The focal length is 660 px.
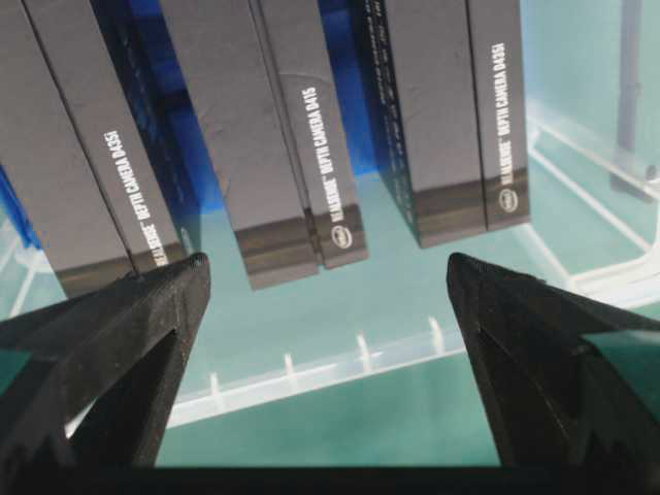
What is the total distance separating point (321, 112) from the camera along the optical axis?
10.15 inches

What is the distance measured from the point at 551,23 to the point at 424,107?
13.1 cm

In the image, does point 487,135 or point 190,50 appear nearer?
point 190,50

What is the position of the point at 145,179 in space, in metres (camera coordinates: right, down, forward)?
(-0.069, -0.025, 0.260)

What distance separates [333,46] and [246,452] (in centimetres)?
30.8

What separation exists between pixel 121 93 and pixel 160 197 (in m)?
0.044

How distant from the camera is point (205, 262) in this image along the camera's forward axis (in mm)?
162

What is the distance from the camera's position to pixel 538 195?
34.2cm

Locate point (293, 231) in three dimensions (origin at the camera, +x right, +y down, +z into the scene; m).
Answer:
(-0.011, -0.005, 0.281)

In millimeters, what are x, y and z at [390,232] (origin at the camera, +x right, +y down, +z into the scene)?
(37, -6, 343)

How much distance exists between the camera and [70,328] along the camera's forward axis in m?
0.109

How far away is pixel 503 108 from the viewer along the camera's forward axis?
269 mm

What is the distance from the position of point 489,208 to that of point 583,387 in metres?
0.202

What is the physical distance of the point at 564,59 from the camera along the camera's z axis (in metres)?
0.342

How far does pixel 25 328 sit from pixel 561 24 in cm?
31.9

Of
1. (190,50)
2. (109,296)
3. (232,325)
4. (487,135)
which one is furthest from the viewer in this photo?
(232,325)

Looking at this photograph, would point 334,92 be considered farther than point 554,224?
No

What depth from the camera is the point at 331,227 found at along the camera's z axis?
0.283m

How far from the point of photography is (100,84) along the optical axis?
24.0cm

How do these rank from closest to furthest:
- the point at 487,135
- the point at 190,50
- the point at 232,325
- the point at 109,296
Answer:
the point at 109,296, the point at 190,50, the point at 487,135, the point at 232,325

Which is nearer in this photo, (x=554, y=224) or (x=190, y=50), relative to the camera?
(x=190, y=50)

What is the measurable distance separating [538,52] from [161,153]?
0.686ft

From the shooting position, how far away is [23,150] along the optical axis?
24.6 centimetres
